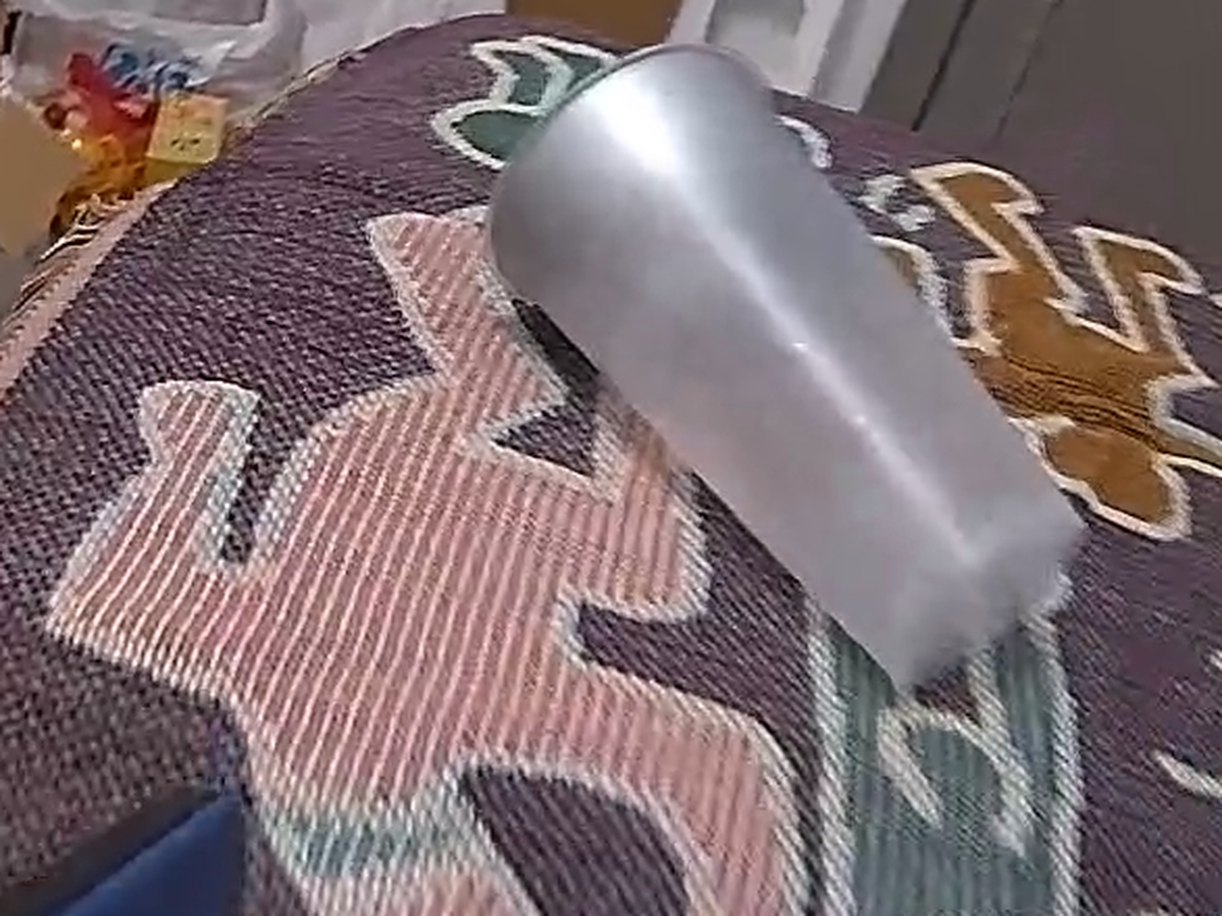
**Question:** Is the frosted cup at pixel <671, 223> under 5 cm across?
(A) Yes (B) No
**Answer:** B

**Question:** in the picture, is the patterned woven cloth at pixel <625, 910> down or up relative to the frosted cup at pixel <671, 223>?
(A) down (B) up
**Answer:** A

